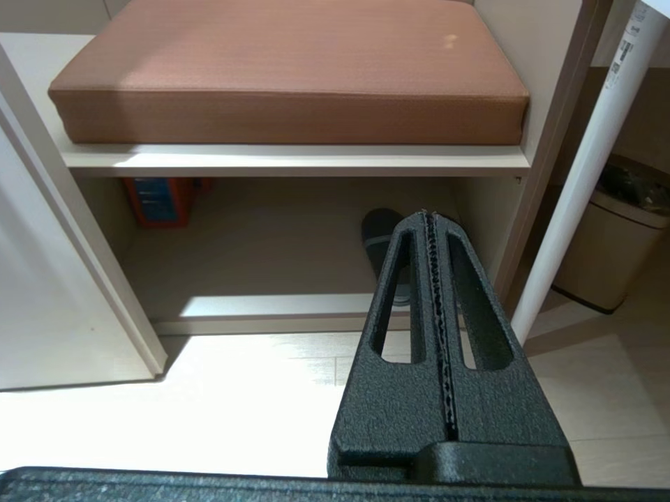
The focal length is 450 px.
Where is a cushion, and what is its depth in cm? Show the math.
Position in the image: (200, 70)
Edge pixels: (61, 72), (514, 72)
Apparent span = 514 − 61 = 453 px
True span ≈ 66.8 cm
Depth = focal length × true span ÷ apparent span = 450 × 66.8 ÷ 453 = 66.4 cm
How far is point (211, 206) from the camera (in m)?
1.11
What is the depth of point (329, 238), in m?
1.05
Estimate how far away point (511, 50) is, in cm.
73.9
